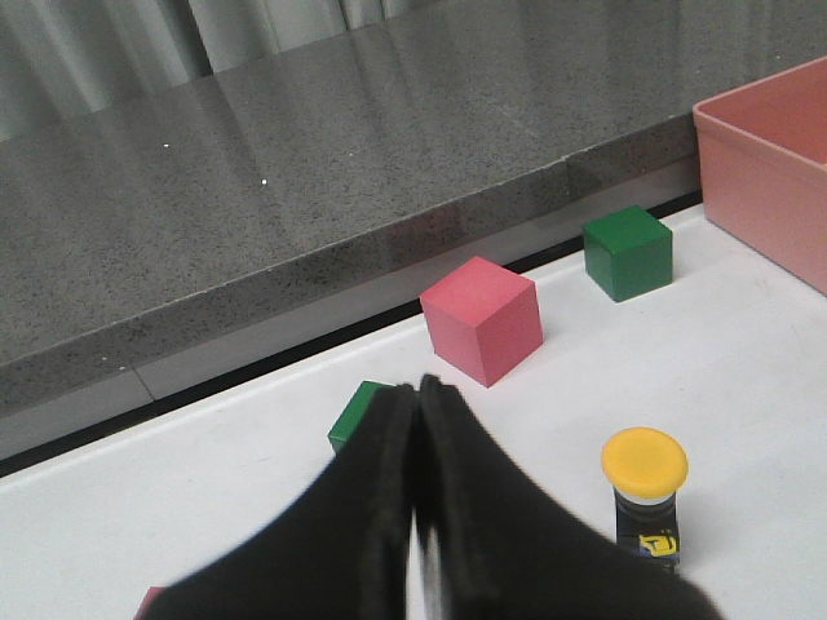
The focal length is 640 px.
**Question:** If the green cube located at <627, 246> had to be moved to sit on the centre marker, should it go right or left?
**Answer:** left

**Question:** If the green cube located at <627, 246> were moved halfway toward the pink cube located at <481, 310>, would it then be right of the pink cube located at <481, 310> in the camera's view?
**Answer:** yes

